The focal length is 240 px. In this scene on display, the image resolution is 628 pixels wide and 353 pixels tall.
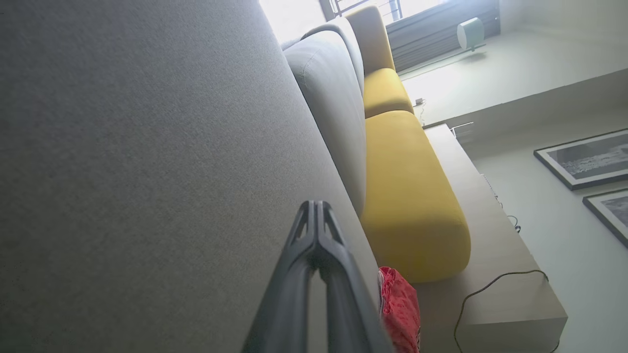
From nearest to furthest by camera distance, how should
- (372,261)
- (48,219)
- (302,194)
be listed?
(48,219)
(302,194)
(372,261)

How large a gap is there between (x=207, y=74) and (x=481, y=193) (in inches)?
53.68

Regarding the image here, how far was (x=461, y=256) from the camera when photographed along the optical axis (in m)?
0.840

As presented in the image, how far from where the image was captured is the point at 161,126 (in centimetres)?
15.8

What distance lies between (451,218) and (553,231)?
2.535ft

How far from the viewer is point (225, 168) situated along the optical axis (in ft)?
0.663

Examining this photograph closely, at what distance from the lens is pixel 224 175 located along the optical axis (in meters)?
0.200

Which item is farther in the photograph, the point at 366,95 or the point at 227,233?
the point at 366,95

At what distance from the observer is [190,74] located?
0.190 metres

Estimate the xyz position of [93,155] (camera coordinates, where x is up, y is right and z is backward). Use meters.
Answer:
(0.017, -0.116, -0.122)

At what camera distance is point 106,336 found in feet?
0.388

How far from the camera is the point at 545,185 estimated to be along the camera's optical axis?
1.347 meters

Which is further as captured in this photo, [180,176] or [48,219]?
[180,176]

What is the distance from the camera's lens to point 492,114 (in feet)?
5.911

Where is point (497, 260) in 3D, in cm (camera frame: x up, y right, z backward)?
(-28.1, 70.5, -89.7)

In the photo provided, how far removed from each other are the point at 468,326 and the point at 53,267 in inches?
40.56

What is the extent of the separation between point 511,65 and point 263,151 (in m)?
2.922

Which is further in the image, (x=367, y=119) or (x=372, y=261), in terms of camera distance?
(x=367, y=119)

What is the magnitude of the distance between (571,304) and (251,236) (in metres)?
1.300

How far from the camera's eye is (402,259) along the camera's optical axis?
2.900 ft

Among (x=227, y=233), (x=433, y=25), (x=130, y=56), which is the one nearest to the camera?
(x=130, y=56)

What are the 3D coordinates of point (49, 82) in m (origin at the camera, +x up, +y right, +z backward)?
(0.051, -0.130, -0.109)

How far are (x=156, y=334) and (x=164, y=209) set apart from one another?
0.075 meters
